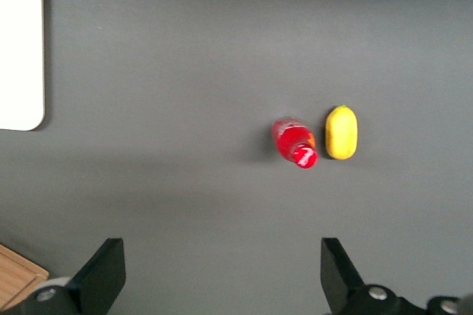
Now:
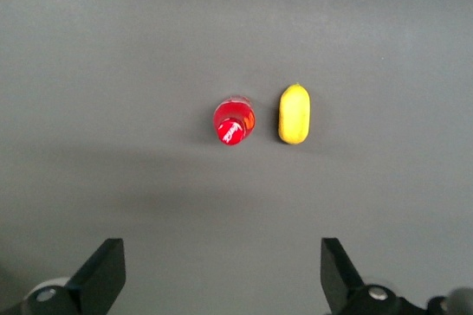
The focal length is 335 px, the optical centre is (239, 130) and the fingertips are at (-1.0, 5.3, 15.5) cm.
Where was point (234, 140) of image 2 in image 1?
[309, 164]
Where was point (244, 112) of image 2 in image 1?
[308, 136]
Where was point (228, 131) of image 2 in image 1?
[303, 156]
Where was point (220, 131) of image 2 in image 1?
[295, 156]
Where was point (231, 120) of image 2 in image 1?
[304, 146]
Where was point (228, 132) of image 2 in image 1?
[303, 157]
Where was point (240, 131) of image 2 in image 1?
[314, 155]
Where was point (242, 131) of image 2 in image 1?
[314, 155]
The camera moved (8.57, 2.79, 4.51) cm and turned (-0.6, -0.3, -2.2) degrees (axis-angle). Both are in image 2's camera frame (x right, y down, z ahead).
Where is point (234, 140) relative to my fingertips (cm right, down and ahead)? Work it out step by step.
In image 1: (309, 164)
Lens distortion: small
With the camera's turn undone = (309, 164) rotated by (0.6, 0.3, 2.2) degrees = (309, 163)
Shift in x = 309 - 234 = 75 px
Pixels from centre = 309 - 239 = 70 px
Depth = (focal length * move right - pixels from centre * move ahead) / shift = (335 * 8.57 - 70 * 4.51) / 75 = (2870.95 - 315.7) / 75 = 2555.25 / 75 = 34.1 cm
Right of the camera = (x - centre x) * depth / focal length = (234 - 239) * 34.1 / 335 = -0.5 cm
Down from the camera = (y - centre y) * depth / focal length = (140 - 130) * 34.1 / 335 = 1.0 cm
Offset = (right, down, depth) - fingertips = (-0.5, 1.0, 34.1) - (-1.0, 5.3, 15.5) = (0.5, -4.3, 18.6) cm
Would closing now pinch that exact spot? no
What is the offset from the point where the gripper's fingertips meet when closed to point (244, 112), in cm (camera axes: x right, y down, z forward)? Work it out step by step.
In image 1: (308, 136)
Lens distortion: small
With the camera's turn undone = (308, 136) rotated by (0.6, 0.3, 2.2) degrees = (310, 135)
Shift in x = 310 - 244 = 66 px
Pixels from centre = 310 - 239 = 71 px
Depth = (focal length * move right - pixels from centre * move ahead) / shift = (335 * 8.57 - 71 * 4.51) / 66 = (2870.95 - 320.21) / 66 = 2550.74 / 66 = 38.6 cm
Right of the camera = (x - centre x) * depth / focal length = (244 - 239) * 38.6 / 335 = 0.6 cm
Down from the camera = (y - centre y) * depth / focal length = (112 - 130) * 38.6 / 335 = -2.1 cm
Offset = (right, down, depth) - fingertips = (0.6, -2.1, 38.6) - (-1.0, 5.3, 15.5) = (1.6, -7.4, 23.1) cm
Would closing now pinch that exact spot? no
